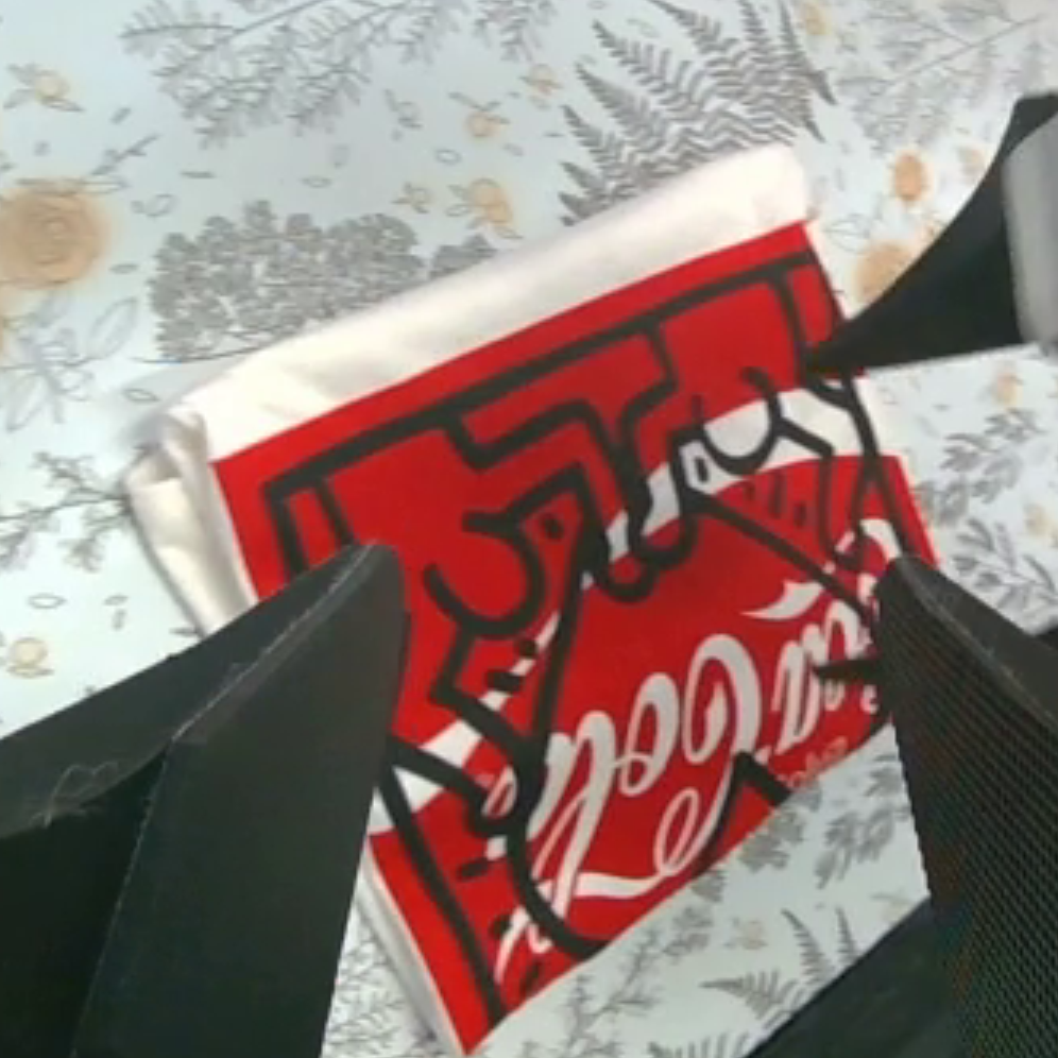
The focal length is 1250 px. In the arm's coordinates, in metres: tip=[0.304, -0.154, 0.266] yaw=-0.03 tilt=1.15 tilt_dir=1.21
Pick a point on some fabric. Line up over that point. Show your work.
Fabric: at (642, 521)
Where the gripper would land: (121, 608)
Error right in the image: about 0.157 m
Error up in the image: about 0.032 m
Image right, in the arm's axes = (cos(yaw), sin(yaw)) = (cos(-0.03), sin(-0.03)) = (1.000, -0.030)
Image up, in the arm's axes = (-sin(yaw), cos(yaw)) = (0.030, 1.000)
Move = error right * image right + error up * image up = 0.157 * (1.000, -0.030) + 0.032 * (0.030, 1.000) = (0.158, 0.027) m
New position = tip + move = (0.304, -0.154) + (0.158, 0.027) = (0.462, -0.127) m
Distance to move = sqrt(0.158^2 + 0.027^2) = 0.160 m
Lined up to begin with (within 0.02 m)? 0.160 >= 0.02, so no
